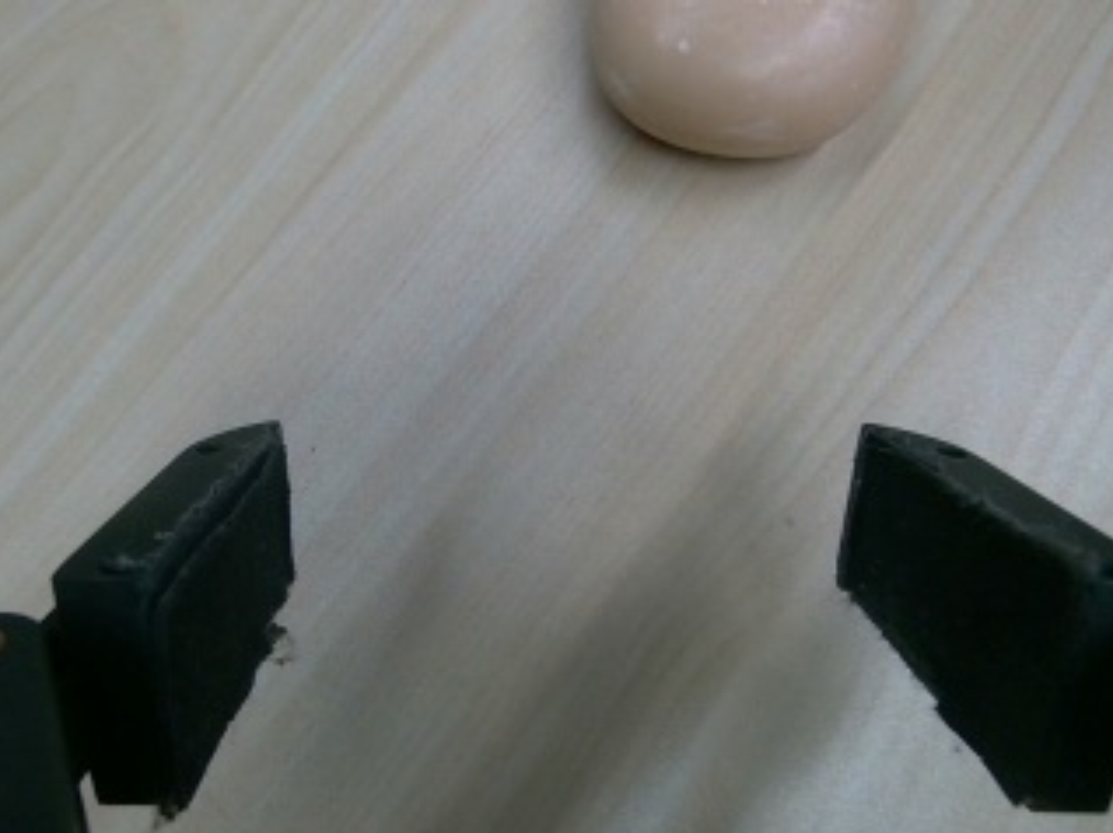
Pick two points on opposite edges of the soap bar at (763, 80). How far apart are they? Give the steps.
Physical size ≈ 4.8 cm
Edge pixels: (600, 80), (887, 80)
Apparent size = 887 − 600 = 287 px
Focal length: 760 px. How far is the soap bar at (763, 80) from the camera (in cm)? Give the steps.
Distance from the camera = focal length × physical size / apparent size = 760 × 4.8 / 287 = 12.7 cm
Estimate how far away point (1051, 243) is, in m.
0.132
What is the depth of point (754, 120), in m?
0.126
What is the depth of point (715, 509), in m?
0.128
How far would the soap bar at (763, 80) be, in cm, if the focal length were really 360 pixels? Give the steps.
Distance from the camera = focal length × physical size / apparent size = 360 × 4.8 / 287 = 6.0 cm
